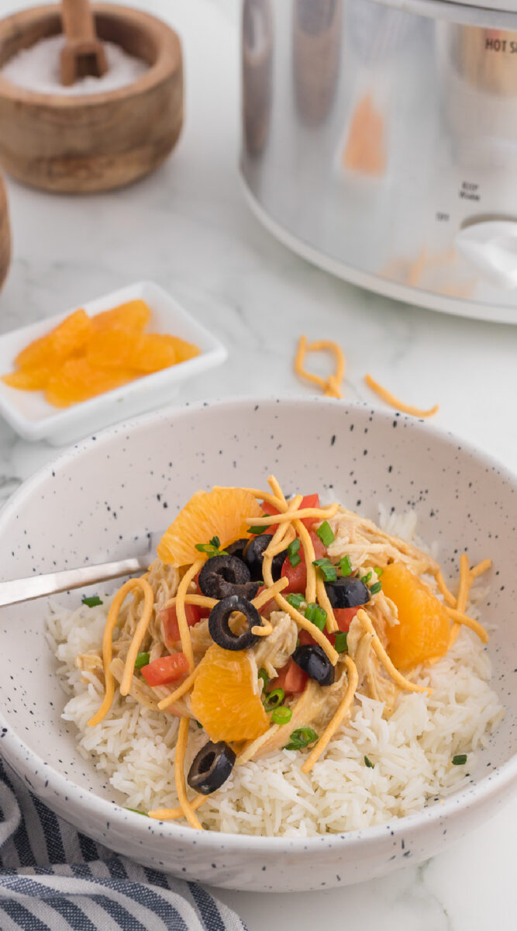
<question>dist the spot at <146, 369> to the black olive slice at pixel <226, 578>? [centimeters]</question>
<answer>about 20.0 cm</answer>
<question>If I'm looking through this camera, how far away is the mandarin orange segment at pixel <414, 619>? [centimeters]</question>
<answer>about 50.9 cm</answer>
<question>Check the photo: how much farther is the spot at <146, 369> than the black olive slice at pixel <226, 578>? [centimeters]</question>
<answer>about 17.7 cm</answer>
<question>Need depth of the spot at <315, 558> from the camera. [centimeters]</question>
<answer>about 51.1 cm</answer>
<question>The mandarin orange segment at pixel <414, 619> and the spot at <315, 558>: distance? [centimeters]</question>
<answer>about 4.1 cm</answer>
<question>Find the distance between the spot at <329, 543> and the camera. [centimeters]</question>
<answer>about 51.8 cm</answer>
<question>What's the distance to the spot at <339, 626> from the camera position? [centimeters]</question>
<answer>about 50.1 cm</answer>
